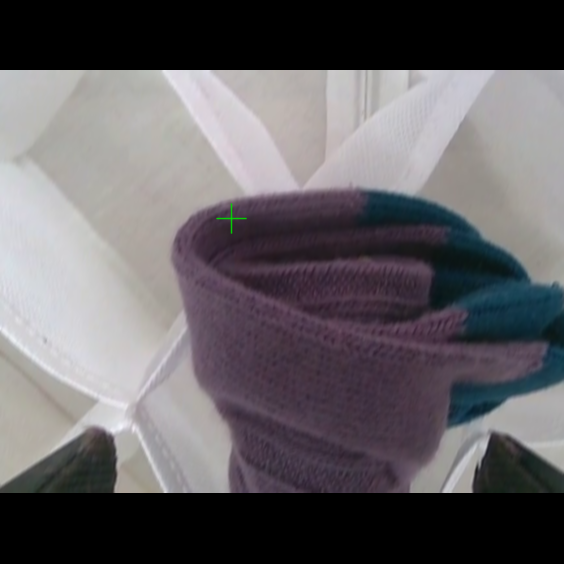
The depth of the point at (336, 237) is 9cm.
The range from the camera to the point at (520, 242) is 18cm.
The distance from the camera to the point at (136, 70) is 18cm.
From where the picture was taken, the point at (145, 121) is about 18cm away.
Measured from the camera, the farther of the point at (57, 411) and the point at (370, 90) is the point at (57, 411).
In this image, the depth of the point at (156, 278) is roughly 19cm.
